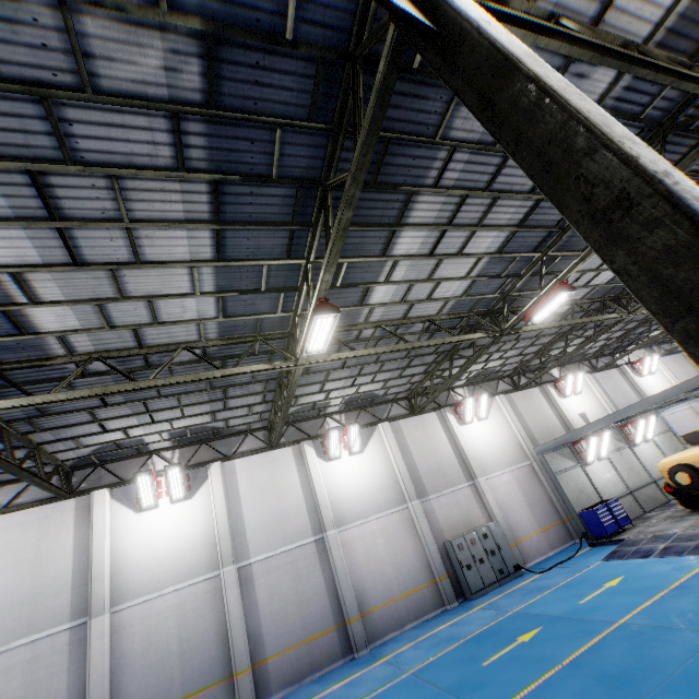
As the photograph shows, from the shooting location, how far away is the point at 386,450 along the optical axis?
17.1 metres

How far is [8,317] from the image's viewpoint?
664cm

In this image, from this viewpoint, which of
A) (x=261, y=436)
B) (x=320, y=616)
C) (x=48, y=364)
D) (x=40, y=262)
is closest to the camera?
(x=40, y=262)

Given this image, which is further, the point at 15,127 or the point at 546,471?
the point at 546,471

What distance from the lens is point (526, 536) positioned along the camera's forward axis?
1670 cm

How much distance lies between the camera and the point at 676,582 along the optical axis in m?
9.09

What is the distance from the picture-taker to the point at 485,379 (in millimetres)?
21359

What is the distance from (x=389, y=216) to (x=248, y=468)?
12.1 m

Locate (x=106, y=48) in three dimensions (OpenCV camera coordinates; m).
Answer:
(-2.81, -3.48, 4.04)

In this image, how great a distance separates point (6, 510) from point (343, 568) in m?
12.2

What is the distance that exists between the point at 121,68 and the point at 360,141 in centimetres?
303

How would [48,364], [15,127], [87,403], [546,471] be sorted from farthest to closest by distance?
[546,471] > [87,403] > [48,364] > [15,127]

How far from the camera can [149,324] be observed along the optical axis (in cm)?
803

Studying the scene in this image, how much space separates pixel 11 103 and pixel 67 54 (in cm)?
95

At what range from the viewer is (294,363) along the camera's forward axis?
31.5 feet

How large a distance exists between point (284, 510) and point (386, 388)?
6.96 meters

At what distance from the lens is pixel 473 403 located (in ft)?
62.4

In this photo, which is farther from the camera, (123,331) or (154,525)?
(154,525)

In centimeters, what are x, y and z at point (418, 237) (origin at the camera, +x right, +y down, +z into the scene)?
(169, -272, 850)

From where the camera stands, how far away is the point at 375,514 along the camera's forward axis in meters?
15.4

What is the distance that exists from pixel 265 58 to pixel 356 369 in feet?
34.8

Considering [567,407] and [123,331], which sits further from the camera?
[567,407]

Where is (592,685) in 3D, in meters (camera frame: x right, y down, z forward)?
(4.41, 6.09, 6.34)
